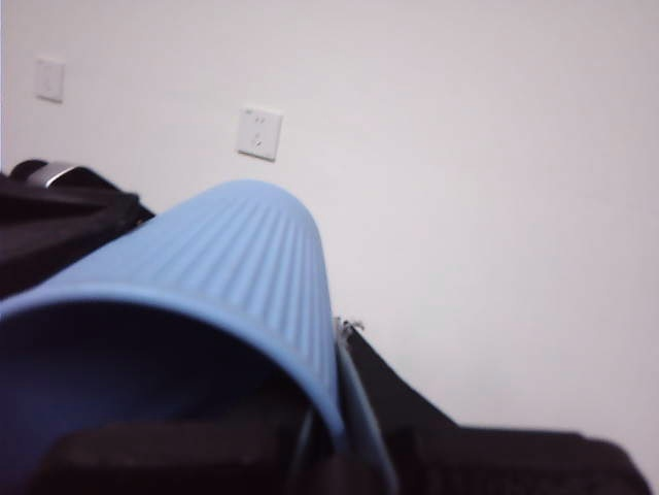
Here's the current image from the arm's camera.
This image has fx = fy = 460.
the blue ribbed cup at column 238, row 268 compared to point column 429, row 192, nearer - the blue ribbed cup at column 238, row 268
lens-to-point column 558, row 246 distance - 74 cm
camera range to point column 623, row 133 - 68 cm
